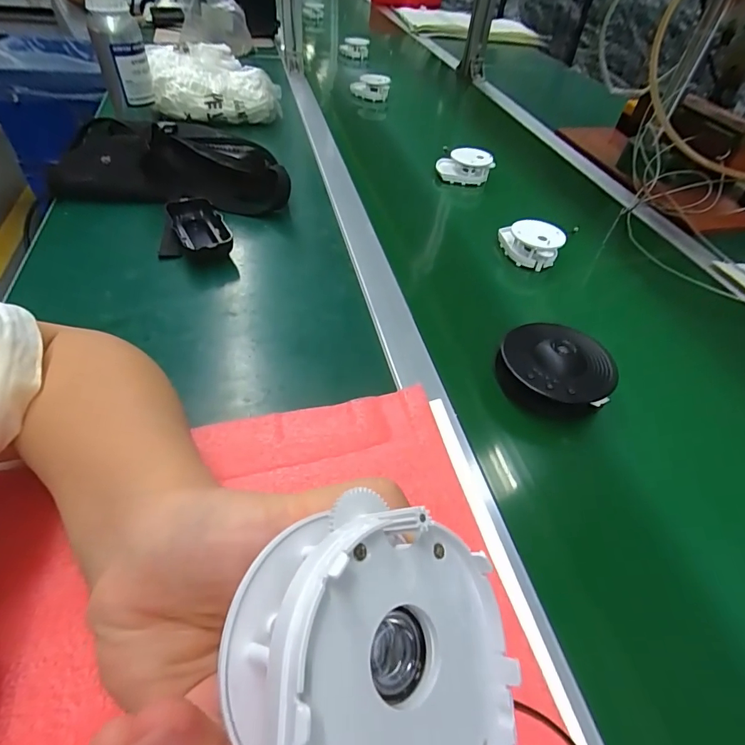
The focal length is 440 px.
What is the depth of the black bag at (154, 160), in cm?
58.9
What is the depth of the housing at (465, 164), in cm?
70.7
